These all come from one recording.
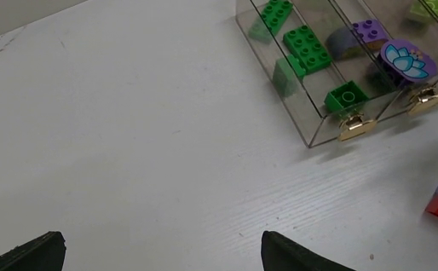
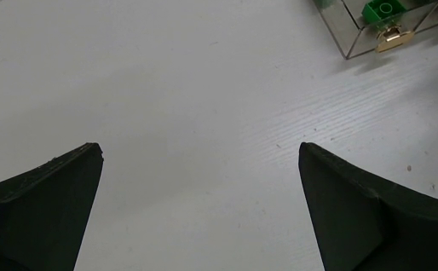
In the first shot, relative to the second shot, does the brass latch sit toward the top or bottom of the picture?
bottom

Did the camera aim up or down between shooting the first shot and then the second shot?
down

